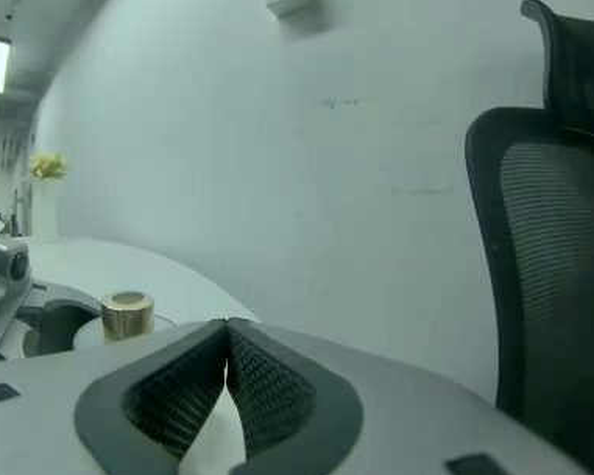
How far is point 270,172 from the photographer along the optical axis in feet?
1.392

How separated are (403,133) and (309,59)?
0.209m

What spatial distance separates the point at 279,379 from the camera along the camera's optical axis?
7.8 centimetres

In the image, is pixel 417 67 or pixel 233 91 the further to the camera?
pixel 233 91

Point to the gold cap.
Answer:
[127,313]

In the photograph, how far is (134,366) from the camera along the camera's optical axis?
0.060 m

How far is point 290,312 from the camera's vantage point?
441mm

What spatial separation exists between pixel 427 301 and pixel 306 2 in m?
0.548

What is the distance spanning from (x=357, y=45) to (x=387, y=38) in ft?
0.163

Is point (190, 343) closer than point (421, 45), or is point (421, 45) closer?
point (190, 343)

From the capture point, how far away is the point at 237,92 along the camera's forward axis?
0.427 meters

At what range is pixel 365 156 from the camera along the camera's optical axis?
13.93 inches

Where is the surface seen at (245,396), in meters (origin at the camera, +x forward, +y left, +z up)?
(0.094, 0.018, -0.069)

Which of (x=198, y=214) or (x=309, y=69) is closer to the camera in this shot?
(x=309, y=69)

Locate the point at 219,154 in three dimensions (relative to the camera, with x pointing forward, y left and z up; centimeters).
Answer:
(46.8, 16.4, 17.9)

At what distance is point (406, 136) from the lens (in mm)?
324

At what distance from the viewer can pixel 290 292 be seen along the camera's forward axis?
1.430 feet

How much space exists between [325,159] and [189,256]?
384 mm
